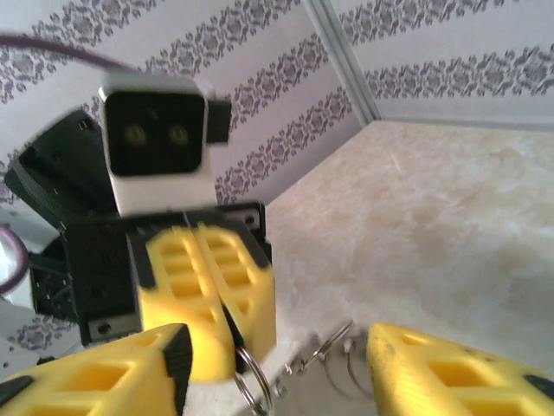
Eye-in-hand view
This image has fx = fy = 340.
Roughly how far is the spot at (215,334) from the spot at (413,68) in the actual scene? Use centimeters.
68.7 centimeters
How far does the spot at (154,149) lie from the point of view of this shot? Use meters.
0.150 meters
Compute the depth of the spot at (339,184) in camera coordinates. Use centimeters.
66.5 centimeters
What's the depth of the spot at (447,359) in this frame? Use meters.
0.070 meters
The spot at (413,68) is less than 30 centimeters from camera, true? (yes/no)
no
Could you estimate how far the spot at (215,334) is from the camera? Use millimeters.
104 millimeters
